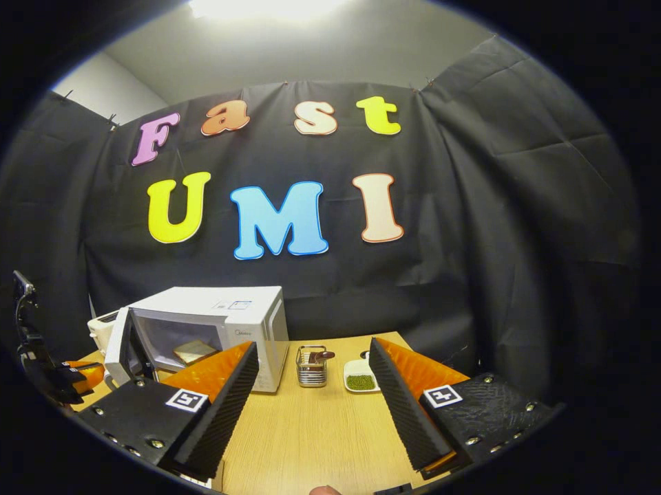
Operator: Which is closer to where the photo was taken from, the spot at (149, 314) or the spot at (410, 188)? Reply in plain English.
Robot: The spot at (149, 314) and the spot at (410, 188) differ in depth, and the closer of them is the spot at (149, 314).
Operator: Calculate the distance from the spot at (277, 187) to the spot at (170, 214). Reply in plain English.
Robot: distance from the spot at (277, 187) to the spot at (170, 214) is roughly 46.4 centimeters
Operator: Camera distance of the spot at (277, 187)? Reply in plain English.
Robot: The camera sees the spot at (277, 187) at a depth of 78.3 centimeters.
